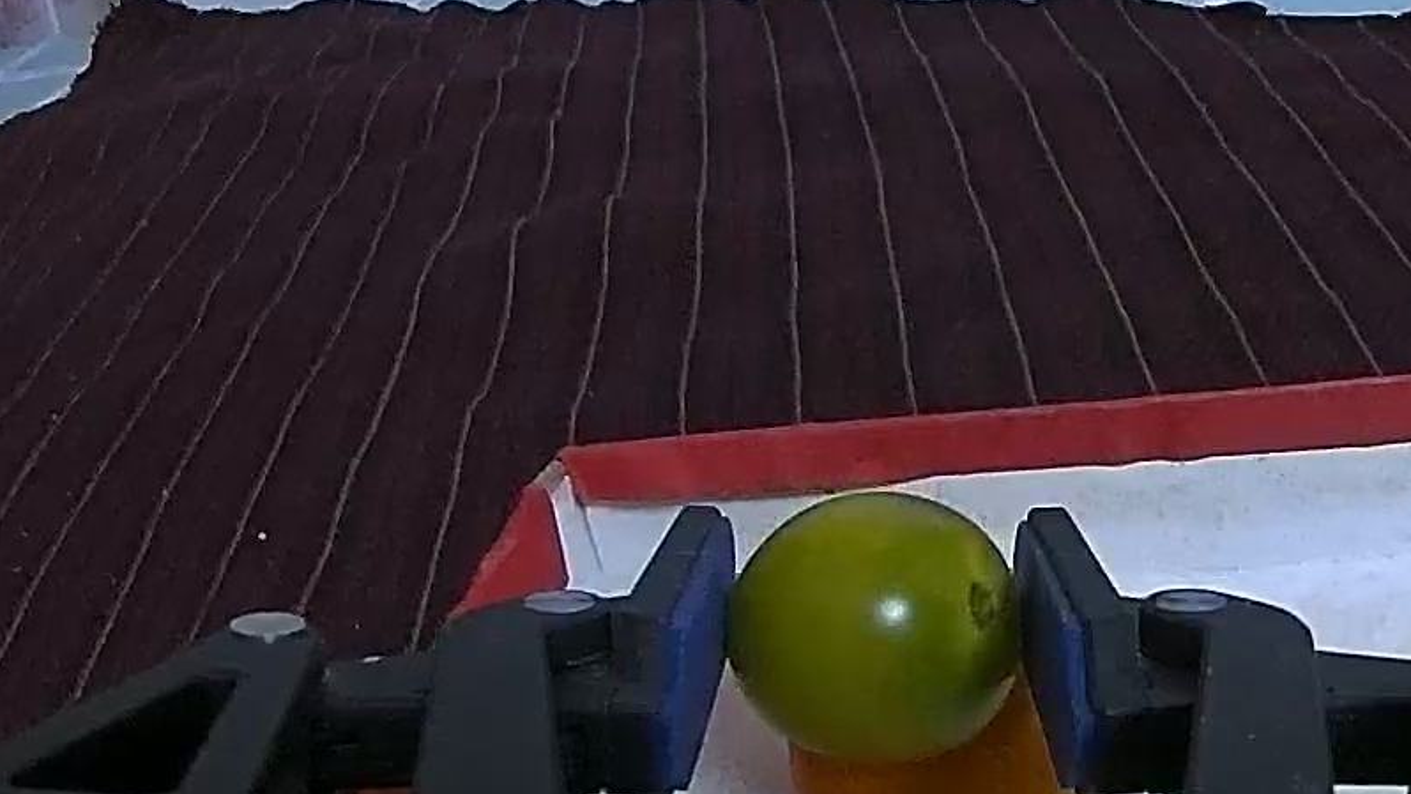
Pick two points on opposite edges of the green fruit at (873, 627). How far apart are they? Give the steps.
Actual size ≈ 2.9 cm
Edges: (873, 492), (873, 761)
Apparent size = 761 − 492 = 269 px
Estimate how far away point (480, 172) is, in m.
0.403
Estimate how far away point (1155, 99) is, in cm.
39.3
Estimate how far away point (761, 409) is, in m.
0.280
